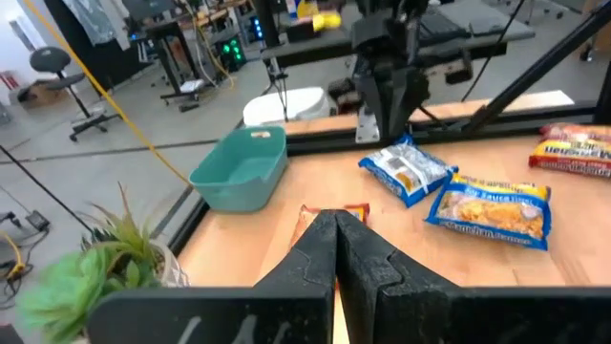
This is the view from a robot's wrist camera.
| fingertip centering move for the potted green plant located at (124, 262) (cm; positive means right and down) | -19.7, 13.5 |
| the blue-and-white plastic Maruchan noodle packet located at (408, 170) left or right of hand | right |
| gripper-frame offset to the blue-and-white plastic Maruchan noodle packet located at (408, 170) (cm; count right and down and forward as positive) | 15.6, 11.4, 39.2 |
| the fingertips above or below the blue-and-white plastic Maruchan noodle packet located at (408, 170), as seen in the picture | below |
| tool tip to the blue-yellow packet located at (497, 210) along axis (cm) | 25.6 |
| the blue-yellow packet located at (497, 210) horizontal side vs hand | right |
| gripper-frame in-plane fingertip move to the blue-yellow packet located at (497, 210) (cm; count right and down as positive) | 23.0, 12.0 |
